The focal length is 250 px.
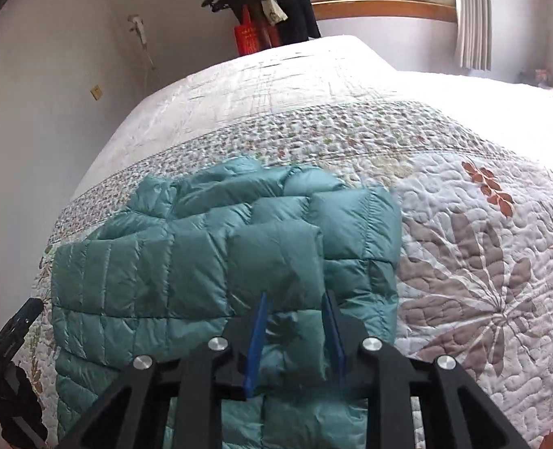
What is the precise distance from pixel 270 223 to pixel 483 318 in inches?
8.27

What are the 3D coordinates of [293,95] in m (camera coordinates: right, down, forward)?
(0.031, -0.274, 0.477)

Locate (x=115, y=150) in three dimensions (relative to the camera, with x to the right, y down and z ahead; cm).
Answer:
(-52.1, -24.4, 65.7)

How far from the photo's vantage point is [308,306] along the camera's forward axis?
164mm

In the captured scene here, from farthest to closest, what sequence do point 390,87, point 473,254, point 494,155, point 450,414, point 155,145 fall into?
point 155,145 → point 390,87 → point 494,155 → point 473,254 → point 450,414

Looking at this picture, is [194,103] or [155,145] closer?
[155,145]

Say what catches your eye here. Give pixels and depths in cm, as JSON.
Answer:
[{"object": "jacket", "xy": [195, 268], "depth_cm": 19.4}]

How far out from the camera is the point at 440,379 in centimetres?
5.1

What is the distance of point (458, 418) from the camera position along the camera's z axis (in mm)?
36

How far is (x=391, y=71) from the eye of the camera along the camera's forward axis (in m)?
0.47

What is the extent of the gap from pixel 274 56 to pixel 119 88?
1301 mm

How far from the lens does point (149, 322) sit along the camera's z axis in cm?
19.5

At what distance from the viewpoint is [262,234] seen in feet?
0.64

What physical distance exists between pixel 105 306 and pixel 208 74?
90.5 cm

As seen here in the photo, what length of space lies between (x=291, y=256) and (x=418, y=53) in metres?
1.96

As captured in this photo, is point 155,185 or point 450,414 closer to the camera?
point 450,414

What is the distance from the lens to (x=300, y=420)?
0.439ft

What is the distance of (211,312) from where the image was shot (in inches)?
6.98
